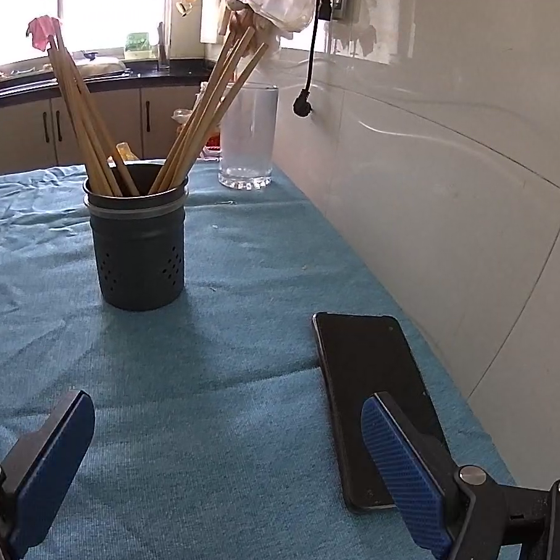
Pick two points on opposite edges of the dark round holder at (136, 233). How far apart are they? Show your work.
Physical span ≈ 7.0 cm
Edge pixels: (94, 245), (183, 245)
Span in the image = 183 − 94 = 89 px
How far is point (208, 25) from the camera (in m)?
1.394
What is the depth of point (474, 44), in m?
0.280
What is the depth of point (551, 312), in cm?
25.5
